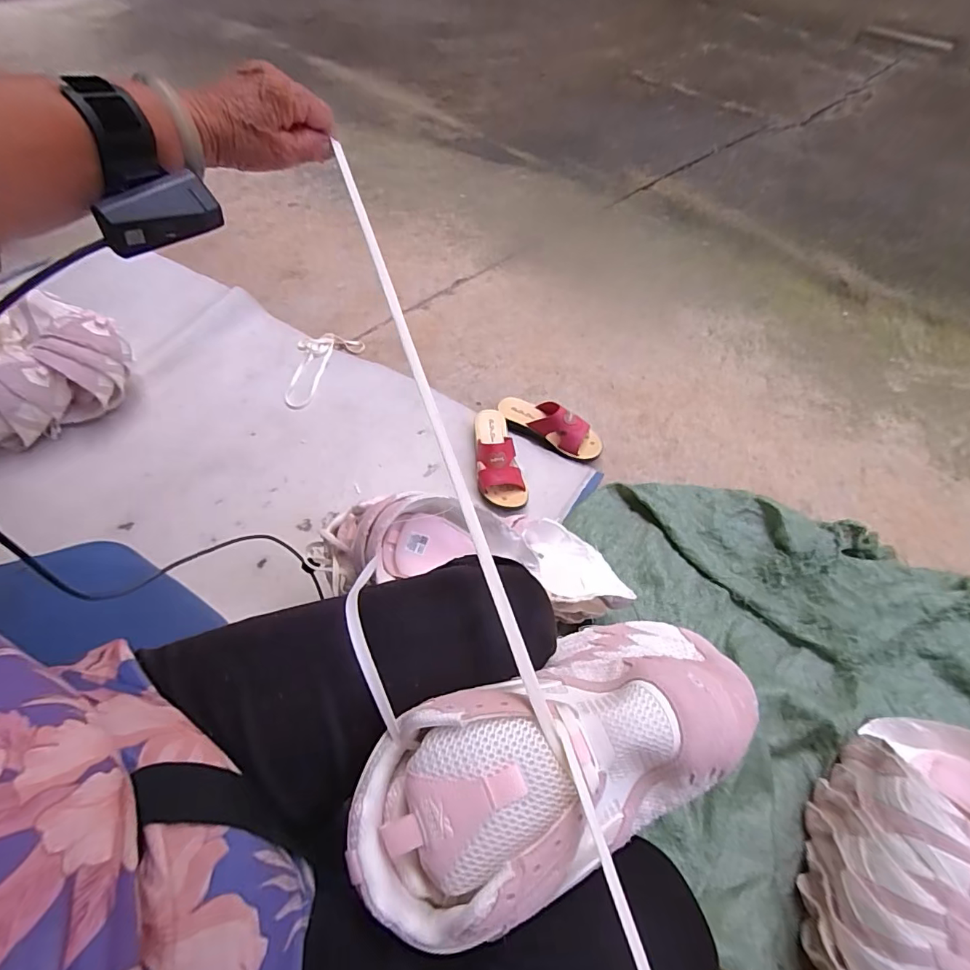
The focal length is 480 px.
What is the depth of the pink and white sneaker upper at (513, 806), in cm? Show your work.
Edge pixels: (358, 892), (710, 643)
Real size ~ 26.4 cm
Apparent size = sqrt((710 - 358)**2 + (892 - 643)**2) = 431 px
Depth = focal length * real size / apparent size = 480 * 26.4 / 431 = 29.4 cm
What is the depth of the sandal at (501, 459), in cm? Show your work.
Edge pixels: (480, 411), (509, 511)
Real size ~ 20.0 cm
Apparent size = sqrt((509 - 480)**2 + (511 - 411)**2) = 104 px
Depth = focal length * real size / apparent size = 480 * 20.0 / 104 = 92.3 cm
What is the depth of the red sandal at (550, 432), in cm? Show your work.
Edge pixels: (501, 400), (601, 452)
Real size ~ 23.0 cm
Apparent size = sqrt((601 - 501)**2 + (452 - 400)**2) = 113 px
Depth = focal length * real size / apparent size = 480 * 23.0 / 113 = 97.7 cm
